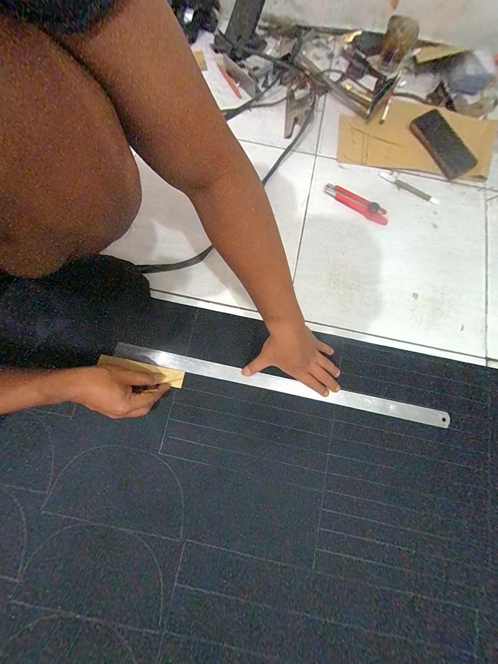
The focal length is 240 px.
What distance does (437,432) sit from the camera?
0.426 m

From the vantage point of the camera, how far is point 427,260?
1.643 feet

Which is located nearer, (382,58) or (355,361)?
(355,361)

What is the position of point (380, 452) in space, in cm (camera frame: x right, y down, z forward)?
(23.1, 21.2, 41.7)

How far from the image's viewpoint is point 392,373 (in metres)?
0.451

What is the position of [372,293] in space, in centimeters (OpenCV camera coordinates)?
(25.4, -7.9, 48.7)

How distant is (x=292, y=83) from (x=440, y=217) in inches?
18.81

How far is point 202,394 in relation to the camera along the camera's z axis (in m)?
0.436

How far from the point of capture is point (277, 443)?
1.413ft

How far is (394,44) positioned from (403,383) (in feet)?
2.651

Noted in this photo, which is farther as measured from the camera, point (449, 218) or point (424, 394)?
point (449, 218)

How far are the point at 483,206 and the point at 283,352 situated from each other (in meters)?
0.589

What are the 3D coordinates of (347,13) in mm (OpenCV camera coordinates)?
(252, -818, 612)

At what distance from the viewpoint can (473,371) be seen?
0.454 metres

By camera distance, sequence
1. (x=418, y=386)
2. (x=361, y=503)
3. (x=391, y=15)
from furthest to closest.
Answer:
(x=391, y=15)
(x=418, y=386)
(x=361, y=503)

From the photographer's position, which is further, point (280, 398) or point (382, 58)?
point (382, 58)

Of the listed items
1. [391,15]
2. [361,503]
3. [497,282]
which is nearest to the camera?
[361,503]

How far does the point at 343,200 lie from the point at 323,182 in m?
0.066

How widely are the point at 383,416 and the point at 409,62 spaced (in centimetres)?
86.6

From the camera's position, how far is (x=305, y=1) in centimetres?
61.5

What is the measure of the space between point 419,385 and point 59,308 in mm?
651

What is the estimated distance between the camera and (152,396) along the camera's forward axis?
383mm

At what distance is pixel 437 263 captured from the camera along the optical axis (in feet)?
1.635
